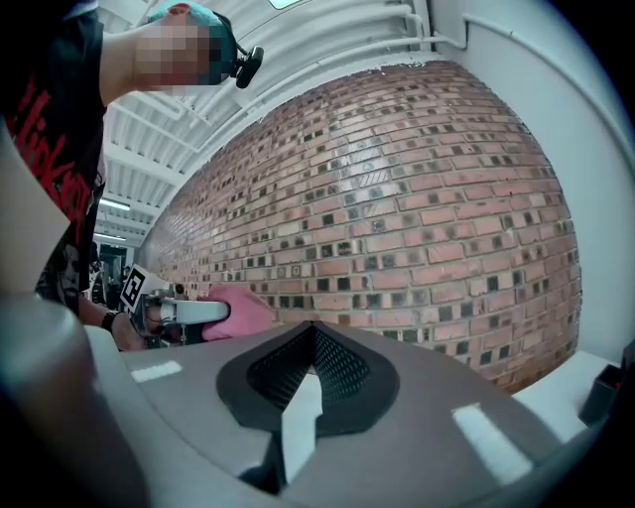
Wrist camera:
From the camera's point of view, is pixel (x=411, y=265) or pixel (x=355, y=169) farther away? Answer in a sentence. -> Pixel (x=355, y=169) is further away.
What's the range from the camera to pixel (x=230, y=291)? Tell me briefly. -> Somewhere near 8.1 inches.
How far is pixel (x=377, y=121) from me, looking through this camera? Answer in a sentence. -> It's about 21.4 inches away.
What distance is there between pixel (x=355, y=169) and pixel (x=230, y=291)? Tell me briefly. -> Estimated: 23.4 inches.
If I'm looking through this camera, how far away is pixel (x=365, y=209)? Tell me briefly. -> About 20.2 inches.
